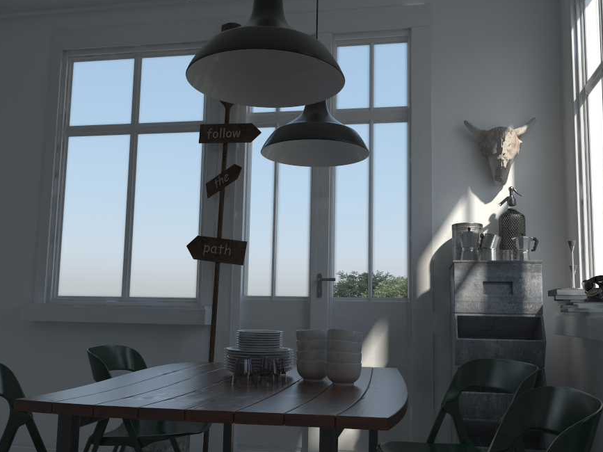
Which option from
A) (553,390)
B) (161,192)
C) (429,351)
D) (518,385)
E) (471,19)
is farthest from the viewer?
(161,192)

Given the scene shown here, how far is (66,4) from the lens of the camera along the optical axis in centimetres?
513

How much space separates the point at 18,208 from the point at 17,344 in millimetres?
1093

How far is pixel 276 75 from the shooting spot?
2.80 meters

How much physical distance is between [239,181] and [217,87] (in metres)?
1.97

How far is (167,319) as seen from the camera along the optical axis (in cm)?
448

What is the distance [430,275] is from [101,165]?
2.75 m

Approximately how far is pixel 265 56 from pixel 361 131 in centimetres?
200

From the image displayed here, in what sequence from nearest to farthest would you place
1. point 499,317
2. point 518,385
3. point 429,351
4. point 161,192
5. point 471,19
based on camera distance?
1. point 518,385
2. point 499,317
3. point 429,351
4. point 471,19
5. point 161,192

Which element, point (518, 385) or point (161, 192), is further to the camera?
point (161, 192)

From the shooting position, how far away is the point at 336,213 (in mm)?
4582

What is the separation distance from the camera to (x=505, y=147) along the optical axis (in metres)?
4.18

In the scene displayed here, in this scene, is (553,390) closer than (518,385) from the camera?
Yes

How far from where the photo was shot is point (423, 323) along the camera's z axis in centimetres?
427

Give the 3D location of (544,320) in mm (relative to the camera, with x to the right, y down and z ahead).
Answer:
(1645, 637, 4140)

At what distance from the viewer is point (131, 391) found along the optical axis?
208cm

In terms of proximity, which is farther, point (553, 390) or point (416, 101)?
point (416, 101)

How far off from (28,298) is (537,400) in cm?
416

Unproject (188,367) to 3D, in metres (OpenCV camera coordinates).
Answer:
(-0.53, 0.67, 2.92)

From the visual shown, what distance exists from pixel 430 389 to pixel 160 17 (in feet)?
11.7

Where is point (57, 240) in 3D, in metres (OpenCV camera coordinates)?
(-1.96, 0.12, 4.97)

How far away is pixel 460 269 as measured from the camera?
367 centimetres

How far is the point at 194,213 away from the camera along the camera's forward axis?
4799 millimetres
